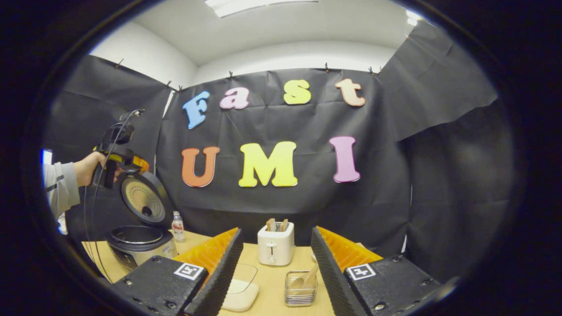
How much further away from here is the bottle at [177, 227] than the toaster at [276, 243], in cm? 11.5 cm.
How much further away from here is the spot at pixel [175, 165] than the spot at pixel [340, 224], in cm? 17.3 cm.
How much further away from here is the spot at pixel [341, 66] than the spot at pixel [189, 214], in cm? 21.4 cm.
